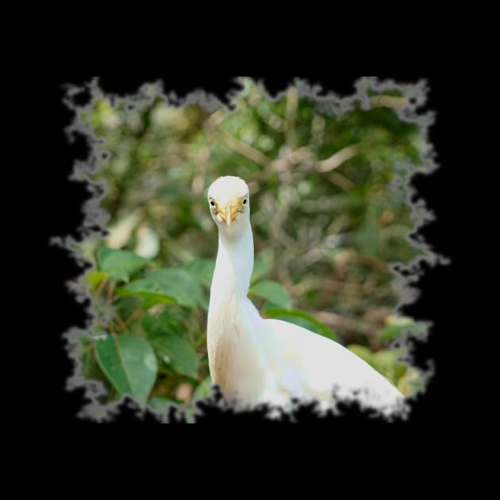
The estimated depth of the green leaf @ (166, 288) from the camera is 122.6 centimeters.
